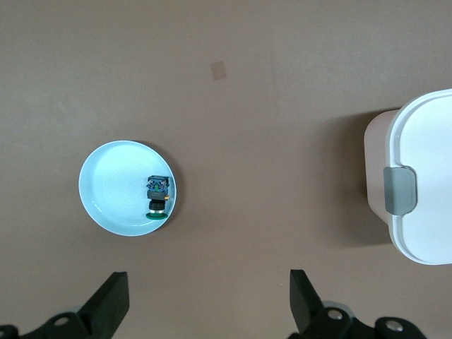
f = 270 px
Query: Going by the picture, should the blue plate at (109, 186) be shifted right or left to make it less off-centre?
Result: right
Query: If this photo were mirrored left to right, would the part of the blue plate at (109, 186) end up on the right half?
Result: yes
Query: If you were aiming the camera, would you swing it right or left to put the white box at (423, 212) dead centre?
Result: right
